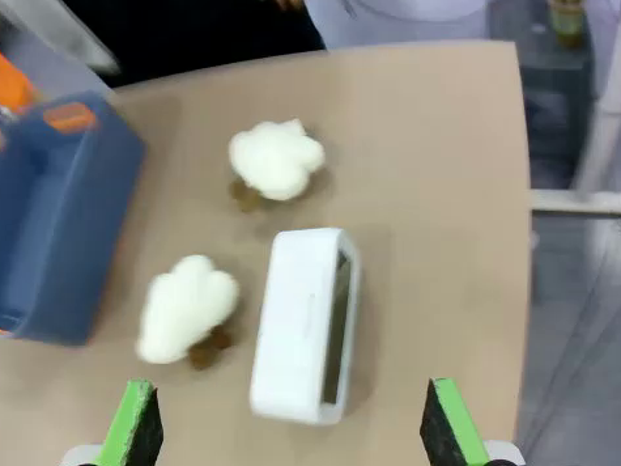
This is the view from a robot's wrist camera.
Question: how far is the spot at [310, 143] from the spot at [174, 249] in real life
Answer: approx. 17.1 cm

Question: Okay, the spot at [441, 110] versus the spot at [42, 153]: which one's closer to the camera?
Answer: the spot at [441, 110]

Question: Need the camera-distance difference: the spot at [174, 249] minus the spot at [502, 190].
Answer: approx. 8.7 cm

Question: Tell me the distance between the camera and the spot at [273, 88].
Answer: approx. 50.2 cm

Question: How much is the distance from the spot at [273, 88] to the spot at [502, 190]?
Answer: approx. 26.6 cm

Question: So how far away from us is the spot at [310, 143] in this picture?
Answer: approx. 41.6 cm

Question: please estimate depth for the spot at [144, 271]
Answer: approx. 46.0 cm

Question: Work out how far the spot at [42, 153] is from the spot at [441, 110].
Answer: approx. 50.9 cm

